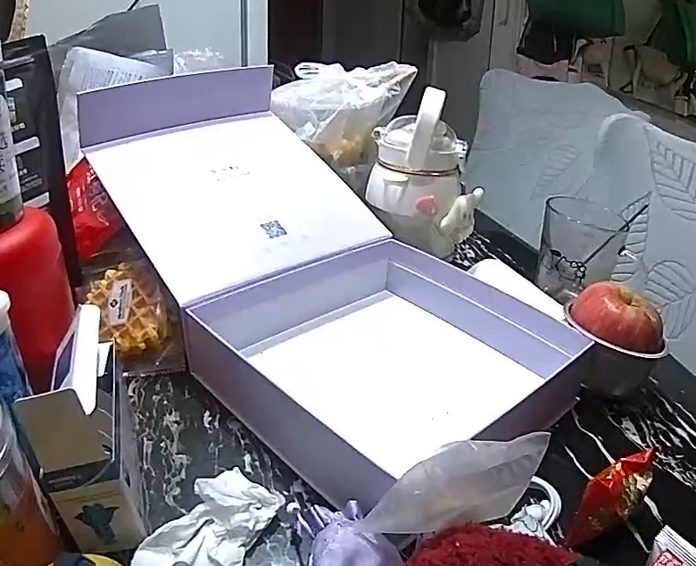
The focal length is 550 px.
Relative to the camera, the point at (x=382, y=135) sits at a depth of 54 centimeters.
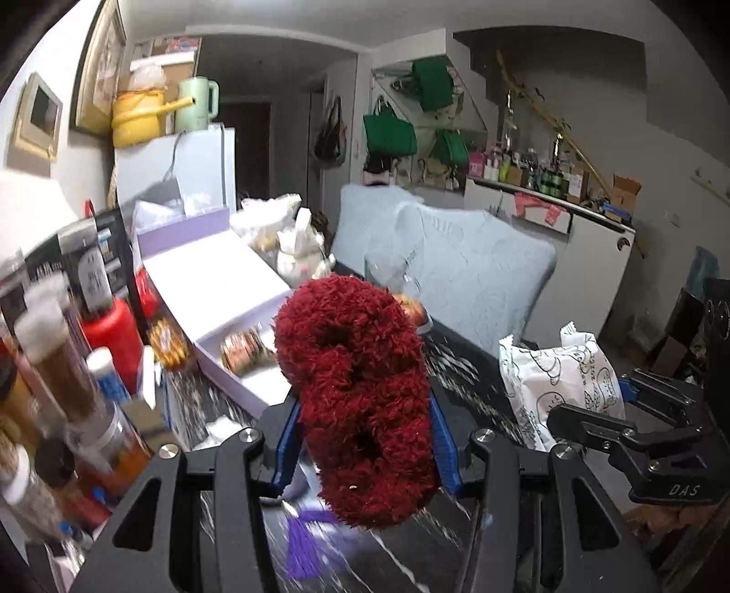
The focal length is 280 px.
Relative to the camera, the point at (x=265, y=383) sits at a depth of 39 centimeters.
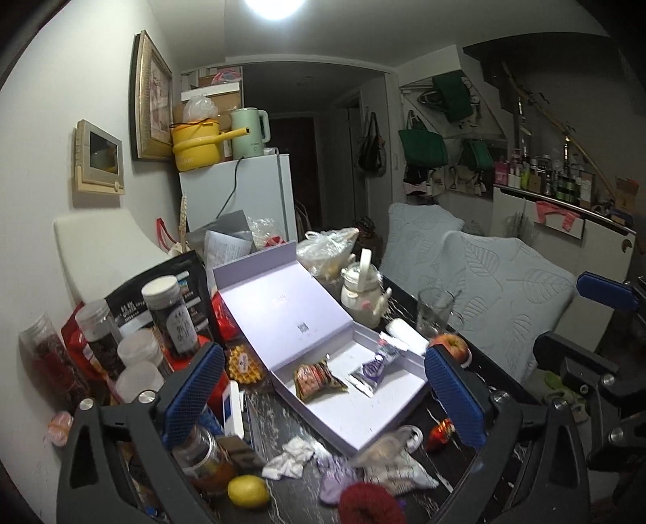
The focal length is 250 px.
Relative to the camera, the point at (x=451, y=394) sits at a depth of 8 centimeters.
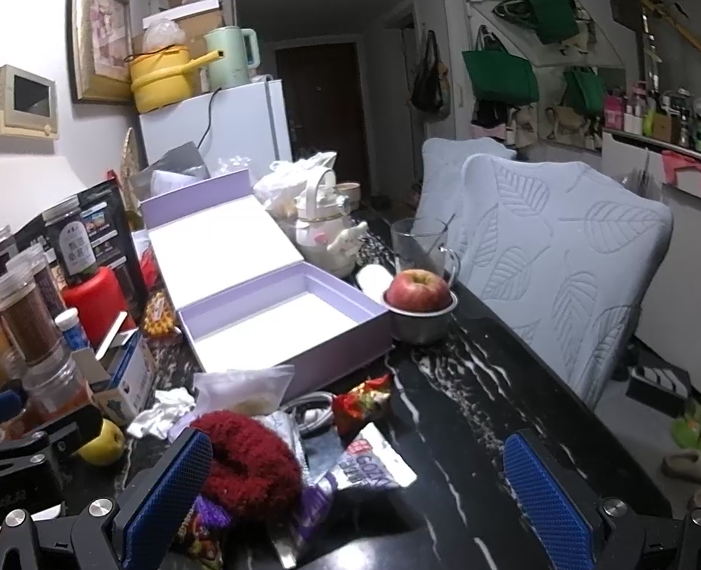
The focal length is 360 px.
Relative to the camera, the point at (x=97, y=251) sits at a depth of 48 centimeters.
